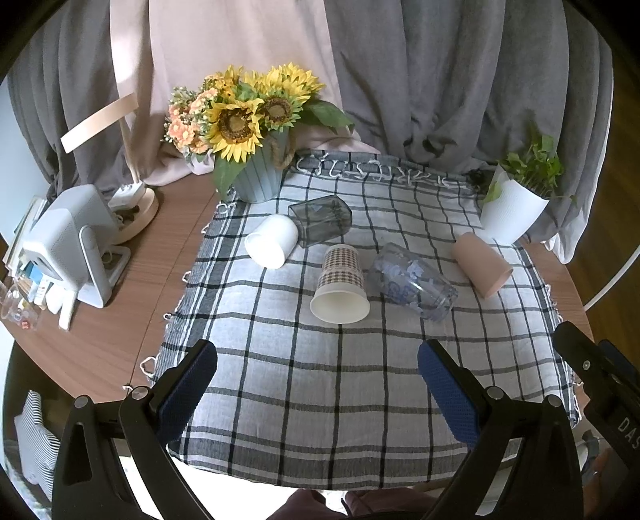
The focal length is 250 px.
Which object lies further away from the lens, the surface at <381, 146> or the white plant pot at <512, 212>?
Farther: the surface at <381, 146>
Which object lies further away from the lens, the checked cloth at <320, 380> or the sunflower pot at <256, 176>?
Farther: the sunflower pot
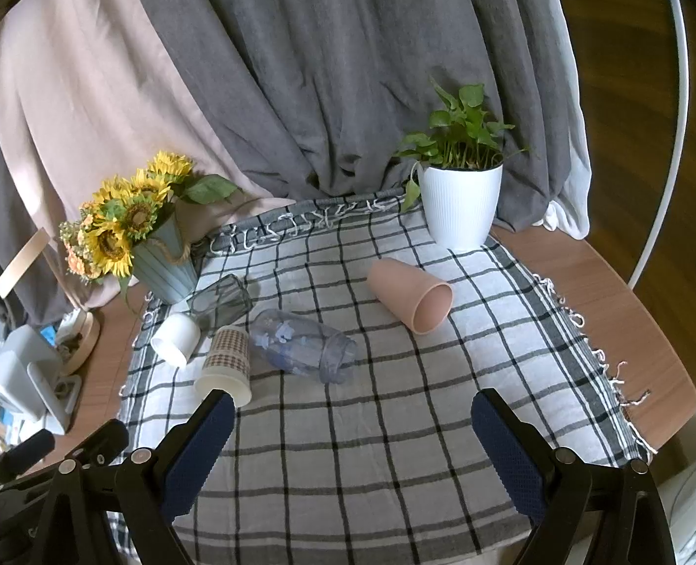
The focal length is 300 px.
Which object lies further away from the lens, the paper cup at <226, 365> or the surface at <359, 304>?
Farther: the surface at <359, 304>
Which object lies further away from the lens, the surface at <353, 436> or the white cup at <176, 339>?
Farther: the white cup at <176, 339>
